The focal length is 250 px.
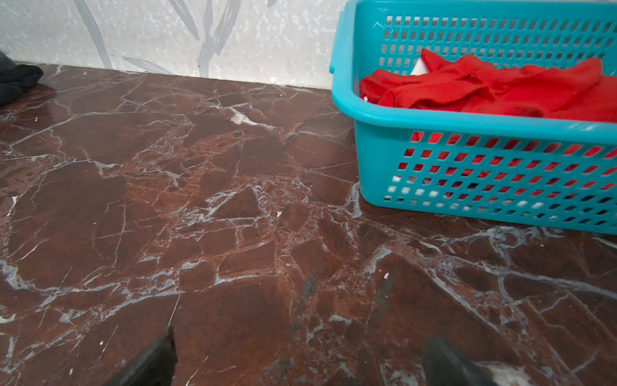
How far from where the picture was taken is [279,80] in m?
0.444

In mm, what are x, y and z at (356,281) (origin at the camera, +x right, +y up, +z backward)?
(36, -62, -189)

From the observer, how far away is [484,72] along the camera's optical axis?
0.848 feet

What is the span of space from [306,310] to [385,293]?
59mm

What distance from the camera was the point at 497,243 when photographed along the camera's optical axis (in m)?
0.215

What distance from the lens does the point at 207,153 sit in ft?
0.939

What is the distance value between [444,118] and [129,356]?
227 mm

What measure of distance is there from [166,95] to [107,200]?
205 millimetres

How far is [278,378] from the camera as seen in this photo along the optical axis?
0.480 feet

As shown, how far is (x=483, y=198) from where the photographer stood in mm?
201

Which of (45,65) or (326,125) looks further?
(45,65)

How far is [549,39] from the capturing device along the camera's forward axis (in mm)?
313

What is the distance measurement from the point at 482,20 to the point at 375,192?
25.6 cm

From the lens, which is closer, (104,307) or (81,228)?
(104,307)

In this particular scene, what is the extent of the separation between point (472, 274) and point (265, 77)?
0.403 metres

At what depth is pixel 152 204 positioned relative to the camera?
0.234 metres

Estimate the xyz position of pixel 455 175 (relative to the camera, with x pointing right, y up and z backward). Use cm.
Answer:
(10.3, 1.1, -18.3)

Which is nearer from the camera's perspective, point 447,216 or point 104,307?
point 104,307

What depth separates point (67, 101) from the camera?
36.4cm

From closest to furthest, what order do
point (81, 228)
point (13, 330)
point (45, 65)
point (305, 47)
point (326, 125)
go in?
point (13, 330) < point (81, 228) < point (326, 125) < point (305, 47) < point (45, 65)

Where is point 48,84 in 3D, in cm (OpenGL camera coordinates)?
(-42.8, 16.7, -40.0)

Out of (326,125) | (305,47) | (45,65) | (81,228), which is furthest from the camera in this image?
(45,65)

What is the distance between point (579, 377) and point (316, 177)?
221 mm
